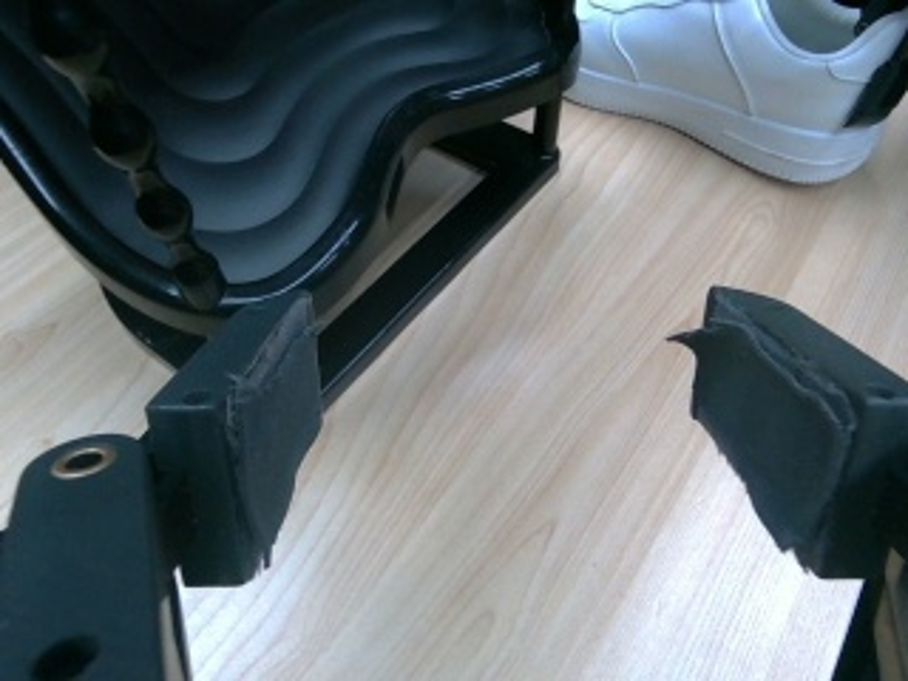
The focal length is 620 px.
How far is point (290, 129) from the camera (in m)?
0.264
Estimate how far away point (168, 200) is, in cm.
18.6
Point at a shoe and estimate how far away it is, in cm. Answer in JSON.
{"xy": [747, 72], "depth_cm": 37.3}
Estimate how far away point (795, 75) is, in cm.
35.6
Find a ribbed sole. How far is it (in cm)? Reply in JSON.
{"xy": [804, 157], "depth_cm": 38.9}
